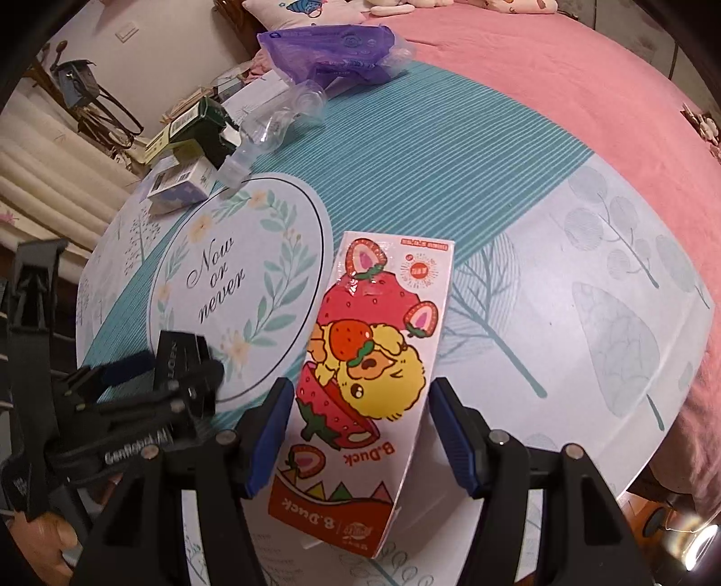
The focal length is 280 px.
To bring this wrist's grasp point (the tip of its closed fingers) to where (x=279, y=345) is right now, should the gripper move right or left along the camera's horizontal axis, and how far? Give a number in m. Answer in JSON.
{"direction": "left", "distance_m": 0.052}

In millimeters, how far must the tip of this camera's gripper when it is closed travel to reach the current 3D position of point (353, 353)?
31

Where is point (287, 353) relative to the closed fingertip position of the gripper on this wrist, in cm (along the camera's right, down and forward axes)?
(-4.6, -1.1, 3.1)

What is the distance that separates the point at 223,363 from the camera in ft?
0.562

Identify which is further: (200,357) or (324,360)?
(200,357)

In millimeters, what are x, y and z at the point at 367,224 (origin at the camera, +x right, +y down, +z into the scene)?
(4, -54, 170)

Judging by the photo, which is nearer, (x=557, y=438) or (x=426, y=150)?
(x=557, y=438)

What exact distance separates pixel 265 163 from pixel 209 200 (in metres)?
0.070

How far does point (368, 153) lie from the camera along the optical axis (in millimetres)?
189

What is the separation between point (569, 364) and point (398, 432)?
100 mm

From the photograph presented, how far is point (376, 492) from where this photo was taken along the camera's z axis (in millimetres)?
87

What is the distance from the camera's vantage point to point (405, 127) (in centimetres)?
18.9

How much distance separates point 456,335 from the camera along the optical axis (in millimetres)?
137

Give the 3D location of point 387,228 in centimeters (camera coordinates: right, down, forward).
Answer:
(1.6, -5.1, 16.5)

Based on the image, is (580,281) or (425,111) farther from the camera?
(425,111)

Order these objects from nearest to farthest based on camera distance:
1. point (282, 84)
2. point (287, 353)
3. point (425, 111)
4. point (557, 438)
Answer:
point (557, 438)
point (287, 353)
point (425, 111)
point (282, 84)

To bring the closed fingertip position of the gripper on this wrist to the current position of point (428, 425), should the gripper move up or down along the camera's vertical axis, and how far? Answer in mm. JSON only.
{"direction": "down", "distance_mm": 21}

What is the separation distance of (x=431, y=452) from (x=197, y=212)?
0.938ft

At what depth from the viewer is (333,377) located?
105 millimetres

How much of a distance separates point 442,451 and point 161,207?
0.355 metres

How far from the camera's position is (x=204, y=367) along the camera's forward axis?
0.155 metres

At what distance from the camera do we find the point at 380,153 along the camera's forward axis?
18.6 centimetres

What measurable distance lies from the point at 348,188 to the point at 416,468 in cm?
18.2

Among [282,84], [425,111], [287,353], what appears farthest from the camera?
[282,84]

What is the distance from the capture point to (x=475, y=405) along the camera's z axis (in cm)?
12.4

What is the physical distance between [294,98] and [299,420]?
10.11 inches

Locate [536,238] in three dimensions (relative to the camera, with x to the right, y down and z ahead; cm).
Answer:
(10.4, -4.3, 13.7)
